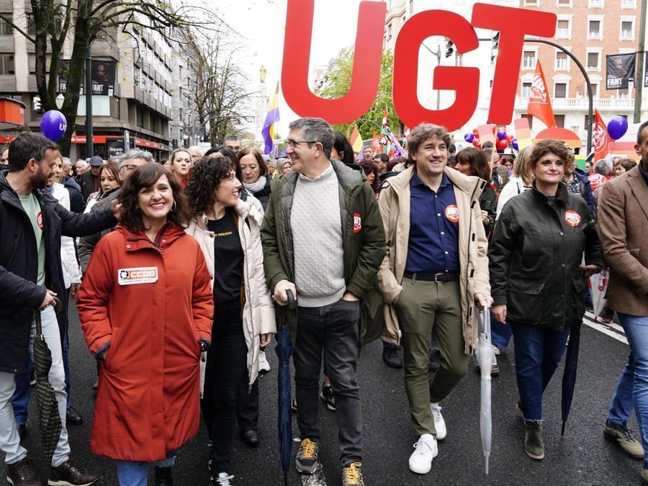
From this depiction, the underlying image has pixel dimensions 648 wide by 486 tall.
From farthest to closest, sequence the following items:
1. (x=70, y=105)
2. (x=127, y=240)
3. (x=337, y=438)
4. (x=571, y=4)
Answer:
(x=571, y=4)
(x=70, y=105)
(x=337, y=438)
(x=127, y=240)

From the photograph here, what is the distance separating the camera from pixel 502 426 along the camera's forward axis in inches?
162

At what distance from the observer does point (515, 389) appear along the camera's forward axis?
483 centimetres

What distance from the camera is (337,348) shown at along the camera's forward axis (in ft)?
11.2

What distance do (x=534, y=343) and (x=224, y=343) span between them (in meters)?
1.98

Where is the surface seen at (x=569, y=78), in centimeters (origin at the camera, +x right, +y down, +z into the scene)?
(2175, -1463, 5284)

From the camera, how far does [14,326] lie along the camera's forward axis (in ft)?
10.0

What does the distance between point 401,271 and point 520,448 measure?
53.9 inches

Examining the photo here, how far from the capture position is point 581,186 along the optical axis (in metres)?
6.01

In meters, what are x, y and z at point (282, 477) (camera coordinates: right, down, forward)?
(-0.24, 1.36, 3.34)

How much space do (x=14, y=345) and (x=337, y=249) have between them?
1.86 meters

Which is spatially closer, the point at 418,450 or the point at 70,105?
the point at 418,450

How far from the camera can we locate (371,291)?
356 centimetres

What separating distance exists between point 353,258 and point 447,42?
3112 cm

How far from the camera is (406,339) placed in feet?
12.1

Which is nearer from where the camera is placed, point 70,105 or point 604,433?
point 604,433

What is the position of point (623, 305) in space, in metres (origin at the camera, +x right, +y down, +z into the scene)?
(1.79, 0.38, 3.60)

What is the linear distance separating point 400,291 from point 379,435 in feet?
3.41

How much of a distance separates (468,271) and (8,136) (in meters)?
41.5

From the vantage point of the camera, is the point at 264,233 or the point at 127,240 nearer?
the point at 127,240

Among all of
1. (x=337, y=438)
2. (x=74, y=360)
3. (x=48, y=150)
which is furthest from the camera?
(x=74, y=360)

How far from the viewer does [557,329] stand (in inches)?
147

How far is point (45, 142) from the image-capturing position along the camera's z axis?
126 inches
